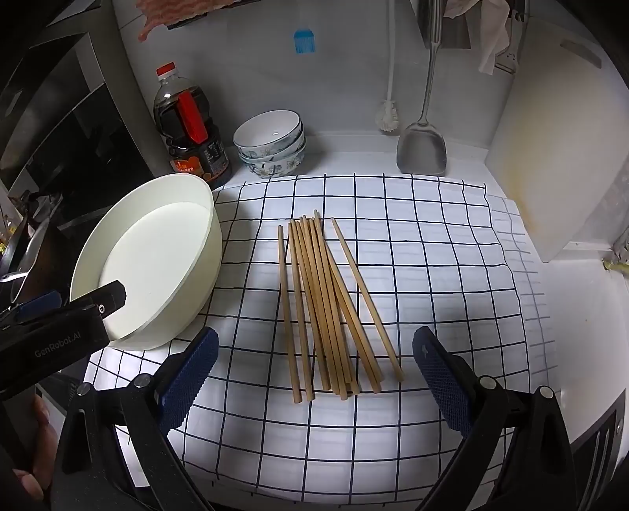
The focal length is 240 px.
[INFO] the spot at pixel <497, 361> distance from viewpoint: 22 cm.
[INFO] camera-nearest of the spot at pixel <206, 243> and the spot at pixel <322, 197>: The spot at pixel <206, 243>.
[INFO] nearer to lens (the spot at pixel <216, 460> / the spot at pixel <185, 342>): The spot at pixel <216, 460>.
[INFO] distance the spot at pixel <206, 243> to the spot at pixel <185, 342>: 13 cm.
[INFO] depth of the spot at pixel <343, 313>: 27 cm.
[INFO] the spot at pixel <453, 260> z distance from camera: 30 cm.
[INFO] direct distance the spot at pixel <216, 460>–the spot at pixel <322, 197>: 38 cm.
